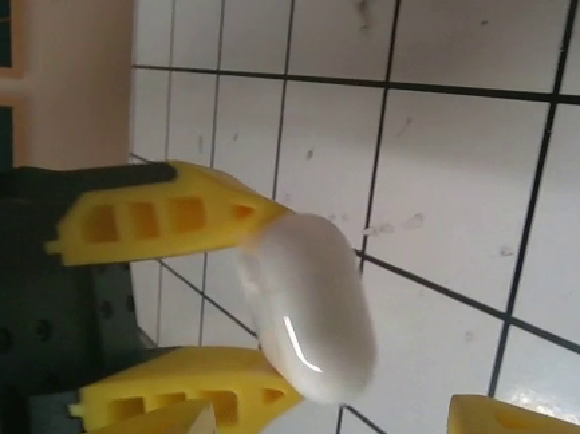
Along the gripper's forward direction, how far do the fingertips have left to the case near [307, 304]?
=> ~0.041 m
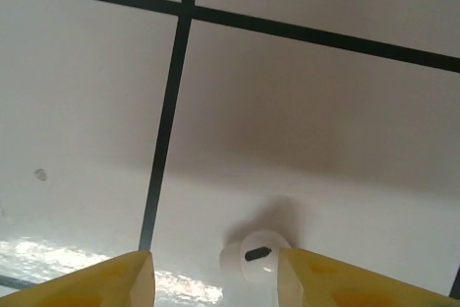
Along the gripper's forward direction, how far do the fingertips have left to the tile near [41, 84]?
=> ~0.044 m
